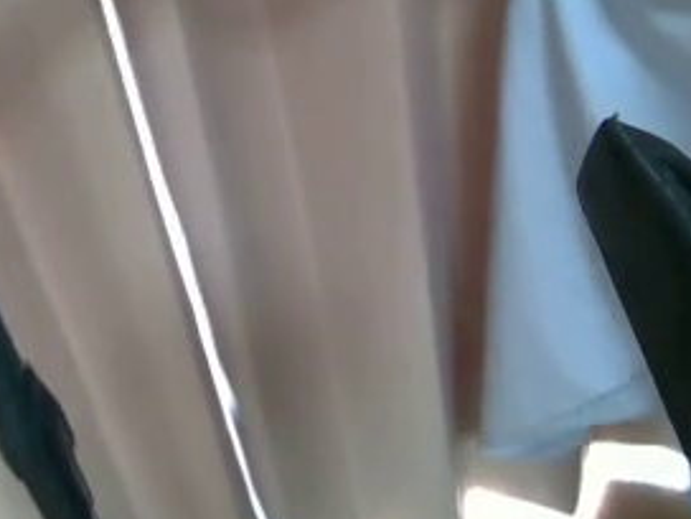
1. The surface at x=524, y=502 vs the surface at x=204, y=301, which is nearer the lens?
surface at x=204, y=301
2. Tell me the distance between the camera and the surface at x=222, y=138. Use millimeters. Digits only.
567
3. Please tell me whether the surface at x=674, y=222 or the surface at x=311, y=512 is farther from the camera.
surface at x=311, y=512
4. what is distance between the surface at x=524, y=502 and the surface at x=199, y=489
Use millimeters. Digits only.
426
